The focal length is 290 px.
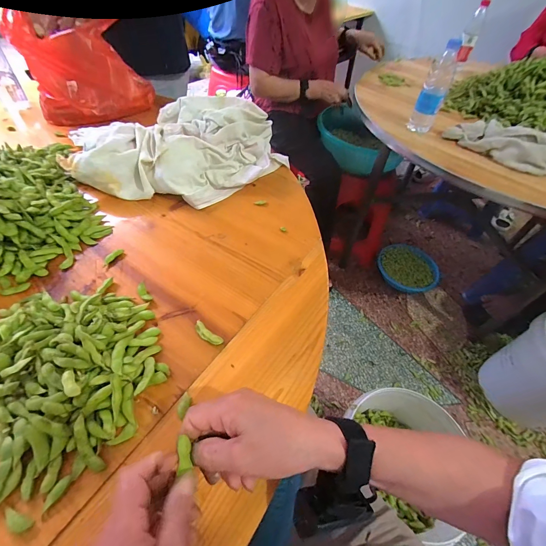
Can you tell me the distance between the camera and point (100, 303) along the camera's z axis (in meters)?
0.40

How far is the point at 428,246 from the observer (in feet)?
5.48

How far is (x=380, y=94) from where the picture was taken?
1.04 meters

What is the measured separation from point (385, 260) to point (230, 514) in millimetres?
1308

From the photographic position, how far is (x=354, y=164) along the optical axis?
3.676 ft

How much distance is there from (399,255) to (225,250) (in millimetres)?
1159

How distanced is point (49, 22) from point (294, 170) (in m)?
0.88

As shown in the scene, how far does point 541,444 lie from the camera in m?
1.07

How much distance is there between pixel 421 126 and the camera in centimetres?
84.8

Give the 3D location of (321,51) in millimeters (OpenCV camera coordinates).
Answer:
(186, -853, 1131)

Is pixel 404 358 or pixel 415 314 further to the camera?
pixel 415 314

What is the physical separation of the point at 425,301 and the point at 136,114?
4.448 feet

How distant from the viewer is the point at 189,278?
0.44m

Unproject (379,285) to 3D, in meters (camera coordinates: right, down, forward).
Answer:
(0.516, 0.059, 1.422)

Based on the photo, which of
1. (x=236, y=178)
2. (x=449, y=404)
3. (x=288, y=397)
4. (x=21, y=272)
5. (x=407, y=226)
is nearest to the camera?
(x=288, y=397)

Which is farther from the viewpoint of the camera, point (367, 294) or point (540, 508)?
point (367, 294)

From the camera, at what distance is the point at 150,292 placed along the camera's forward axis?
1.384ft

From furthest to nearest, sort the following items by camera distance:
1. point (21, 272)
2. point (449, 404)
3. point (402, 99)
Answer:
point (449, 404) > point (402, 99) > point (21, 272)

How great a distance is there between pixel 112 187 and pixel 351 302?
3.569 feet

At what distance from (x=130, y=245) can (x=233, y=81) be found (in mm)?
1698

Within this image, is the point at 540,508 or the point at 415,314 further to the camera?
the point at 415,314

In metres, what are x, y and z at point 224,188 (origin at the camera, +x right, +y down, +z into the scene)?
(-0.096, -0.166, 0.577)

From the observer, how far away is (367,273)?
143.2cm
